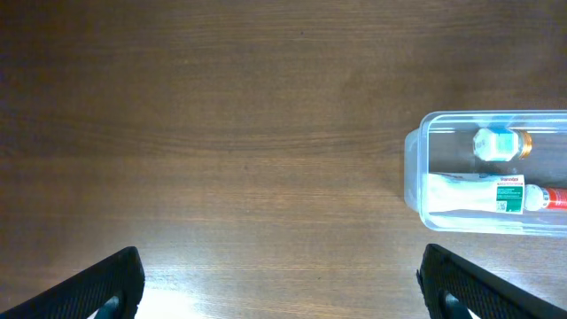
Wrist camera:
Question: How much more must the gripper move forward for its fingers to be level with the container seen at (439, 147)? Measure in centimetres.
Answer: About 31 centimetres.

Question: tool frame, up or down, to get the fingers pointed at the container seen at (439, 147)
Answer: Down.

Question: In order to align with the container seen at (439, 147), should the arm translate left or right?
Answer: Right.

